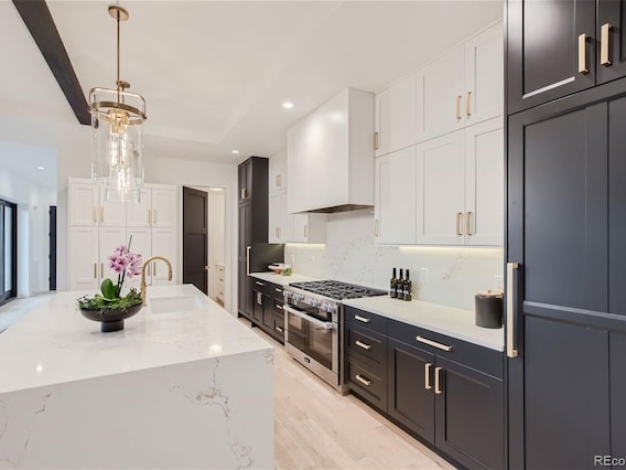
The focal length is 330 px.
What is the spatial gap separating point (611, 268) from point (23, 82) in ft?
14.4

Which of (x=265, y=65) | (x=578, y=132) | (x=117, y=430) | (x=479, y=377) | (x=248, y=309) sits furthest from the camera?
(x=248, y=309)

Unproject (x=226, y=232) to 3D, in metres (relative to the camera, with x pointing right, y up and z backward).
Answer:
(-1.53, 0.05, -5.87)

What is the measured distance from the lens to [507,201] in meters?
1.60

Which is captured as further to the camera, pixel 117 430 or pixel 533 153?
pixel 533 153

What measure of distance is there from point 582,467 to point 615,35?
5.51 feet

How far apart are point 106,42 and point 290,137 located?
191cm

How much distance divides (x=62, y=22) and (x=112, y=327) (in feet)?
6.91

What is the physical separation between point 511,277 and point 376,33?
1.65 metres

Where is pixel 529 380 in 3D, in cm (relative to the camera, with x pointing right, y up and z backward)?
(100, -67, -154)

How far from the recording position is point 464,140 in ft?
7.16

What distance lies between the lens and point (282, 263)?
5.47 metres

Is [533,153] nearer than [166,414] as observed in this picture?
No

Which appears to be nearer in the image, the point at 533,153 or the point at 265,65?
the point at 533,153

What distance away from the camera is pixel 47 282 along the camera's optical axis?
8.90 metres

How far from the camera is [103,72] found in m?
2.96

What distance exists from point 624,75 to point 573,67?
0.19m

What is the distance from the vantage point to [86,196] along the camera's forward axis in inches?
168

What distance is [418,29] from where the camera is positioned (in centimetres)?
205

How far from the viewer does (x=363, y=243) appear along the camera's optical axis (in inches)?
140

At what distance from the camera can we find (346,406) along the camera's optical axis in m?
2.75

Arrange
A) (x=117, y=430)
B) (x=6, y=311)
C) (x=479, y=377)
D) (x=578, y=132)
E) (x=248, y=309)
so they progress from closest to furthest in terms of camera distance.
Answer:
(x=117, y=430), (x=578, y=132), (x=479, y=377), (x=248, y=309), (x=6, y=311)

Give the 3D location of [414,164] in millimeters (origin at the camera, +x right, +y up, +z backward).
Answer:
(781, 536, -2553)
